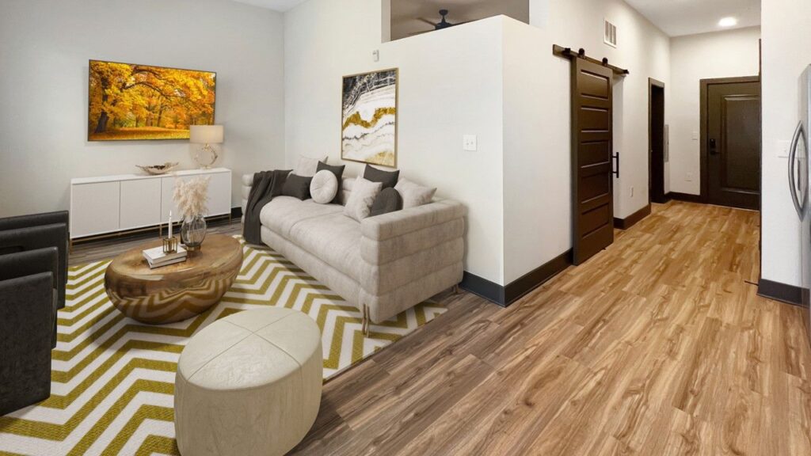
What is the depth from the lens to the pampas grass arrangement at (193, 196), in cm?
285.2
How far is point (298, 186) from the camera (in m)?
4.465
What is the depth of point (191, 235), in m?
2.859
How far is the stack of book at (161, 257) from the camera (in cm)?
268.2
